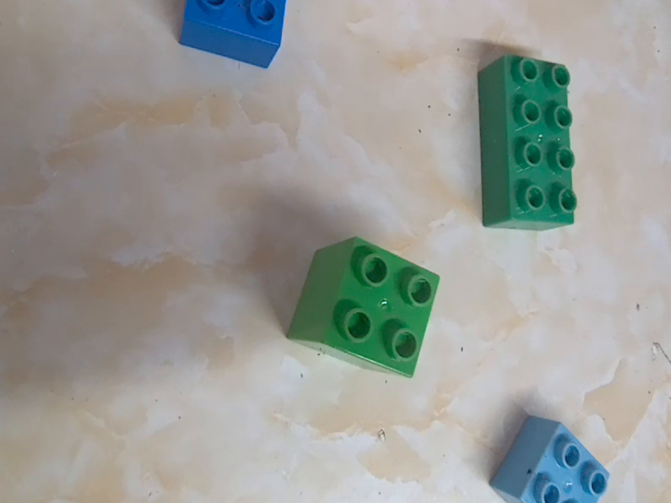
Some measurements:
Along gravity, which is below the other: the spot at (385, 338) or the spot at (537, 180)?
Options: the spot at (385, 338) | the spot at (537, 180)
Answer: the spot at (537, 180)
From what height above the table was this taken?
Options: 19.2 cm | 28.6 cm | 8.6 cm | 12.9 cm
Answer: 19.2 cm
